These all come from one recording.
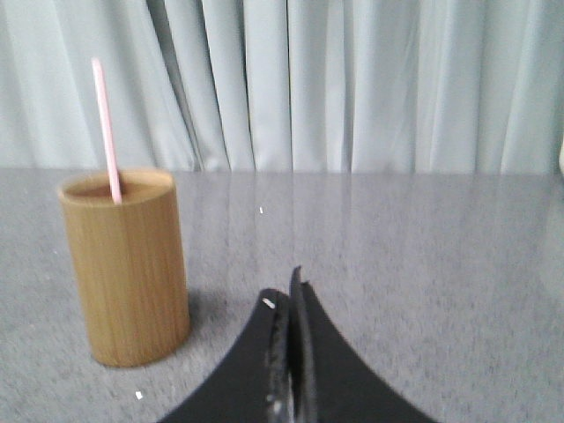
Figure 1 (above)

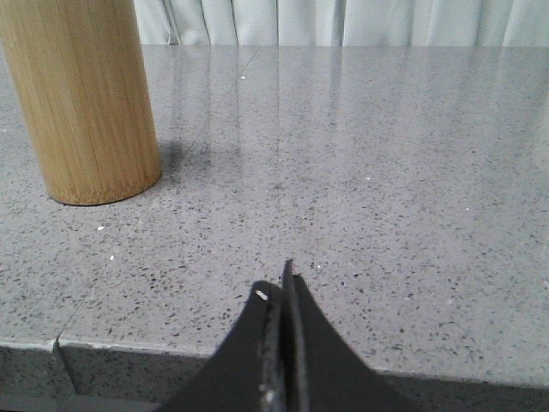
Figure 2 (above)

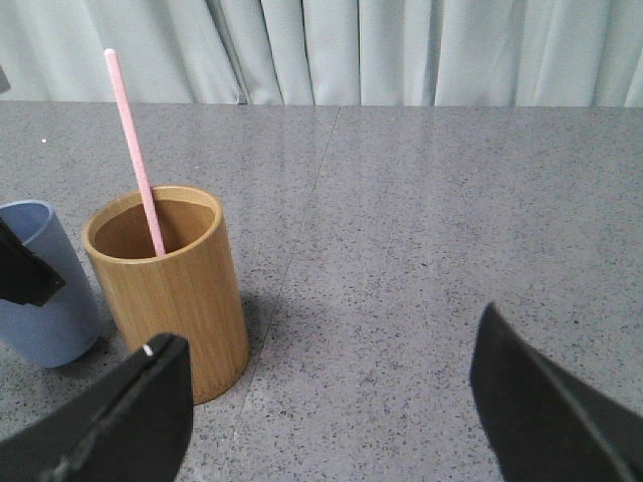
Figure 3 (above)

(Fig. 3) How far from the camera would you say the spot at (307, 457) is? 30.8 cm
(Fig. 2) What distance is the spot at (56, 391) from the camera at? 19.6 cm
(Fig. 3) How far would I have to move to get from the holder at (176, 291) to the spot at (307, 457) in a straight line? 13.2 cm
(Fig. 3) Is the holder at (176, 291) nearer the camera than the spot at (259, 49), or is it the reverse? the holder at (176, 291)
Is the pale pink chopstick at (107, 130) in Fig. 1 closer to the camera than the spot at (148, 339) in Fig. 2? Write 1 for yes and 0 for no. 0
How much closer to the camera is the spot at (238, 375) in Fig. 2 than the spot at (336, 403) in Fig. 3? 26.7 cm
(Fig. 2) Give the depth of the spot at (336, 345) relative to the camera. 8.0 cm
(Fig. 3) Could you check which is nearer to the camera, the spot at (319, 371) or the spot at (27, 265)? the spot at (27, 265)
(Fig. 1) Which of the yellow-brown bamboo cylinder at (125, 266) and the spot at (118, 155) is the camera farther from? the spot at (118, 155)
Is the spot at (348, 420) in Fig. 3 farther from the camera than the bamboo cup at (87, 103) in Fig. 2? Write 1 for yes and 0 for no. 1
